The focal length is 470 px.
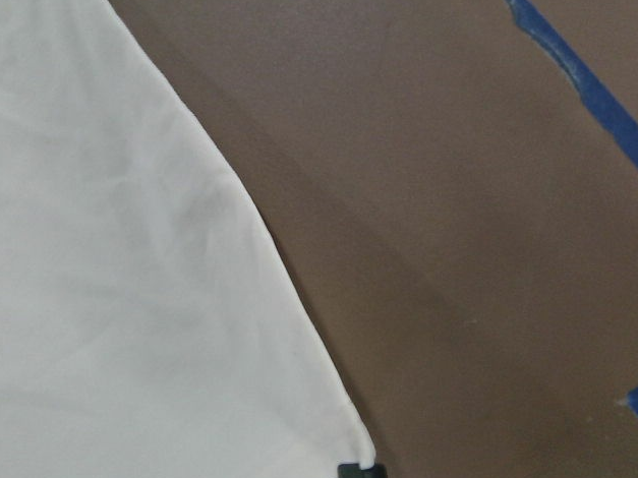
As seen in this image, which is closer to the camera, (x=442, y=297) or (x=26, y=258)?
(x=442, y=297)

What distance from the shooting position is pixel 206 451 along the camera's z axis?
0.670 ft

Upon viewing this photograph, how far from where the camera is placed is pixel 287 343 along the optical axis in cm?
19.6

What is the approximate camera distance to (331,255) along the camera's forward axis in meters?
0.199

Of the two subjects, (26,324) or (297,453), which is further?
(26,324)

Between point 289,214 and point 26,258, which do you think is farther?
point 26,258

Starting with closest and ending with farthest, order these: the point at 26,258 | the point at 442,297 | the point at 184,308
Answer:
the point at 442,297 < the point at 184,308 < the point at 26,258

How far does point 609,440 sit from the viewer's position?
6.72 inches

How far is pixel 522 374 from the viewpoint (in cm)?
17.9

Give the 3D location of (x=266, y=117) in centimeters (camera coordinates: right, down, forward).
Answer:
(-2.4, -5.4, 20.9)

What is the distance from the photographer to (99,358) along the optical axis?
8.63 inches

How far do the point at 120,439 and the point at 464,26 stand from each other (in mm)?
234

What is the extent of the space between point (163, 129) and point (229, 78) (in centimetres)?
3.9

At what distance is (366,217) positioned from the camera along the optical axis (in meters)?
0.196

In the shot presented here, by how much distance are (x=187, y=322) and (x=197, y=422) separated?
0.043 m

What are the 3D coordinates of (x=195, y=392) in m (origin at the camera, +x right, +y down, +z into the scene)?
(-0.054, 0.067, 0.207)

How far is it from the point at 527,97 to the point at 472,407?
0.123 m

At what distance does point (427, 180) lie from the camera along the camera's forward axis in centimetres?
19.2

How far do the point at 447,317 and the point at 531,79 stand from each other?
0.328 ft

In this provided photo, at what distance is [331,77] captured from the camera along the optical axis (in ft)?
0.668

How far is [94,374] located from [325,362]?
0.112 m

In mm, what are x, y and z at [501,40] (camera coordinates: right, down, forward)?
(73, -80, 188)

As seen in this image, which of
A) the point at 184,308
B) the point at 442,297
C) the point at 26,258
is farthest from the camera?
the point at 26,258
